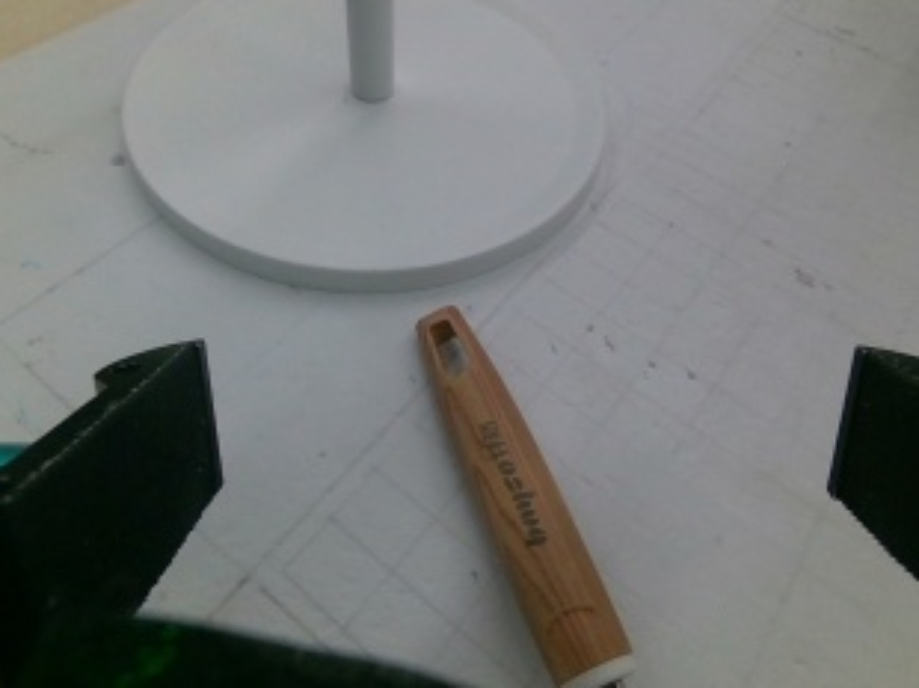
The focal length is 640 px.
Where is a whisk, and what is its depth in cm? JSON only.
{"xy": [517, 496], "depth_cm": 17.6}
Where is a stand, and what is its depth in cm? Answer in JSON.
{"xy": [366, 140], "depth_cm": 26.6}
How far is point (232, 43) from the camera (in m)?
0.296
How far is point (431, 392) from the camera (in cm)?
21.5
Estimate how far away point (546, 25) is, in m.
0.326
